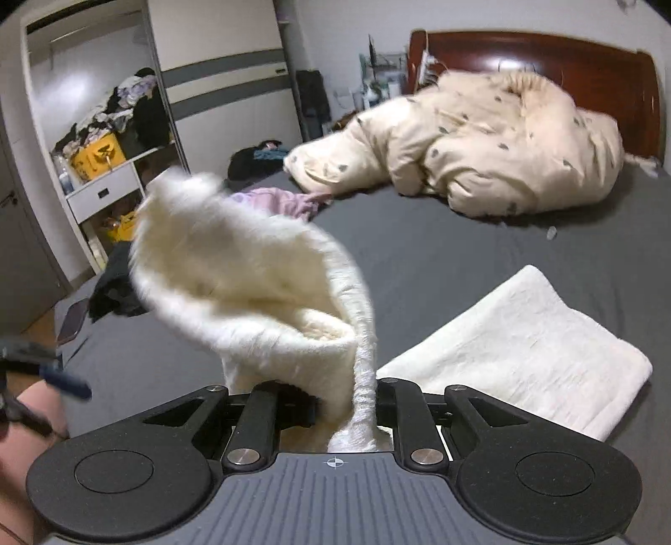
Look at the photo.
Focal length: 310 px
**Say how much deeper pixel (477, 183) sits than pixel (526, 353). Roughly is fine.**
23 cm

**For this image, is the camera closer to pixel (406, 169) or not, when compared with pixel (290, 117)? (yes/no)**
Yes

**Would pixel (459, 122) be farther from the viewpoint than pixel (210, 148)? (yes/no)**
No

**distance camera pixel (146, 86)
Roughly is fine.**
142 cm

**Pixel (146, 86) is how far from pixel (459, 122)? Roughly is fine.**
195 cm

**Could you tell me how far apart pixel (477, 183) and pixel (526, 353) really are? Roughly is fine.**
35 cm

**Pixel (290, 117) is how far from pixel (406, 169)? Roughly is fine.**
194 cm

